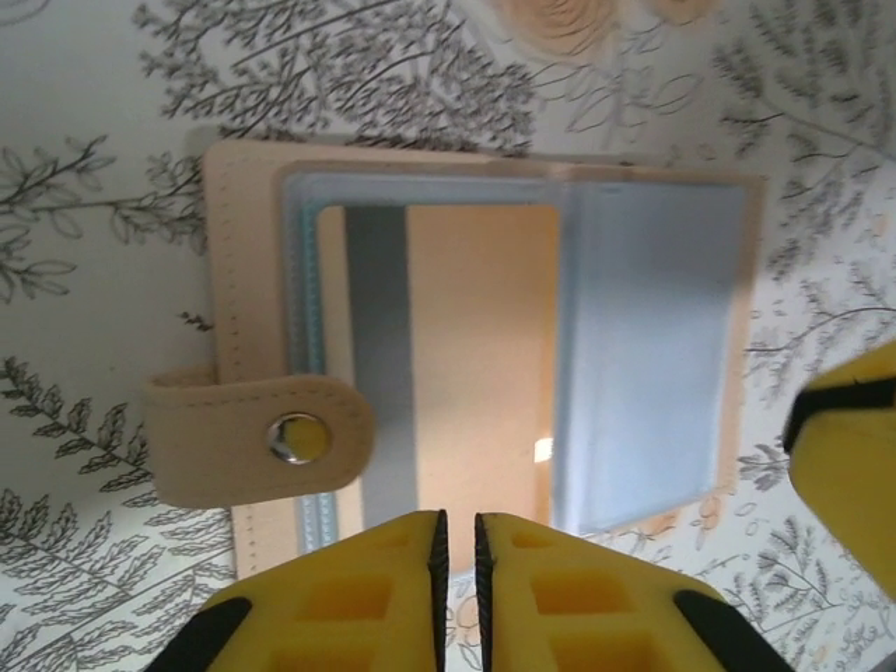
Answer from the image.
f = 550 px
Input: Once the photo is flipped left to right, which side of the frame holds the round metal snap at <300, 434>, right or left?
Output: right
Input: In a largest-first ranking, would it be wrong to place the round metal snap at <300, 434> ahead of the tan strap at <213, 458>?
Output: yes
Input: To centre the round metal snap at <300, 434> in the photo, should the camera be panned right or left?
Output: left
